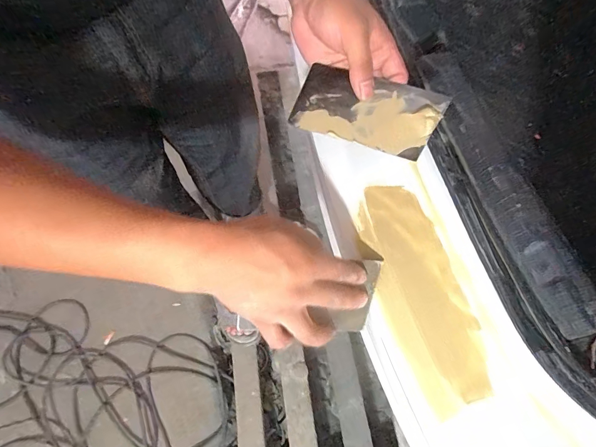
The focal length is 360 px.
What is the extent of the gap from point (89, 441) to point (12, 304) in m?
0.46

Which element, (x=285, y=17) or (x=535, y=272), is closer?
(x=535, y=272)

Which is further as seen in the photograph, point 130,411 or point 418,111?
point 130,411

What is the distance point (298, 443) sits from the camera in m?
0.81

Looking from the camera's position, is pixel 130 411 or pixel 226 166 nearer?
pixel 226 166

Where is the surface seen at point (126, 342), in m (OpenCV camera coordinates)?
(-0.461, 0.329, 1.001)

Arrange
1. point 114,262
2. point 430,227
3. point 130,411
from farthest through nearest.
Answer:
point 130,411 → point 430,227 → point 114,262

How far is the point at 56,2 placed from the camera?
0.41m

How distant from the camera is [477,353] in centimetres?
30.1

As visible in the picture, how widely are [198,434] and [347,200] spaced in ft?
2.62

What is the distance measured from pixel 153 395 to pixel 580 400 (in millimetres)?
960

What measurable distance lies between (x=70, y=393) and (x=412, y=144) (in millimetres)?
1062

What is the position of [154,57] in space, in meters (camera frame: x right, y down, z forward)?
(-0.177, -0.207, 0.489)

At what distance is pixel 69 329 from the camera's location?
3.387 ft

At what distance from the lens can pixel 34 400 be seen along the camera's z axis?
957 mm

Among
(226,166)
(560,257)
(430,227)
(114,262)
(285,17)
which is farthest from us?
(285,17)

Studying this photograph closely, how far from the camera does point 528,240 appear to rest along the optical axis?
0.31 m

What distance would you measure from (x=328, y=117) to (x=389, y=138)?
0.06 meters

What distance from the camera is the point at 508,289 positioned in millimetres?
298

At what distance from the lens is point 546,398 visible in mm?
261

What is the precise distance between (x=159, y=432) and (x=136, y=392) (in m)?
0.12

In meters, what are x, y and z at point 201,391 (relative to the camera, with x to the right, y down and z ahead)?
(-0.247, 0.444, 0.936)

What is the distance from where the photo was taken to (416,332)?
1.058 ft
